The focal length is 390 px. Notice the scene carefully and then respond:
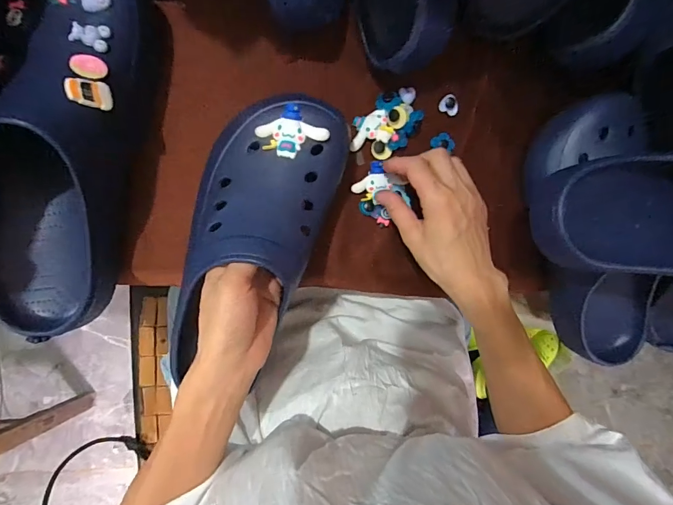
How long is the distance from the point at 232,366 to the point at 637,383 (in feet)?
4.638

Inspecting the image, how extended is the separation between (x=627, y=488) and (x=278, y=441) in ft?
0.899

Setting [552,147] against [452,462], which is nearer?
[452,462]

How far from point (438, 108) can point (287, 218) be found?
0.693ft

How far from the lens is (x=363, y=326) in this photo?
48.4cm

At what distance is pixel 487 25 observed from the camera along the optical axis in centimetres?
37.1

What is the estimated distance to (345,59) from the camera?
0.396 meters

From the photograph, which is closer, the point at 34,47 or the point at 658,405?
the point at 34,47

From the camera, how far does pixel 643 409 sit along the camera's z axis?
1240mm

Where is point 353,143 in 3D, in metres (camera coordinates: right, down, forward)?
(0.017, -0.108, 0.388)

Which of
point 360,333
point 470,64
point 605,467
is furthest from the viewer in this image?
point 360,333

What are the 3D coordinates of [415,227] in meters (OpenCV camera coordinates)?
(0.070, -0.022, 0.345)

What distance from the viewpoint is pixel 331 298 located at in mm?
519

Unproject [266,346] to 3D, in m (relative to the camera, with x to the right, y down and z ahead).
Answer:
(-0.055, 0.074, 0.306)

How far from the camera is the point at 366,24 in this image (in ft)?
1.185

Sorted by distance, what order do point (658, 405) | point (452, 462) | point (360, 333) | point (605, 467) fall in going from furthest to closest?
1. point (658, 405)
2. point (360, 333)
3. point (605, 467)
4. point (452, 462)

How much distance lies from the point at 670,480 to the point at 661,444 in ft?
0.381

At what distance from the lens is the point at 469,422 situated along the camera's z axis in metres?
0.479

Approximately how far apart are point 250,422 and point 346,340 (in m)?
0.144

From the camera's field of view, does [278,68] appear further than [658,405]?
No

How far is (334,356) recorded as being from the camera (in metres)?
0.425

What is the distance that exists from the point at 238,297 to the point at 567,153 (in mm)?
339

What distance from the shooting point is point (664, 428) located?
4.167 feet
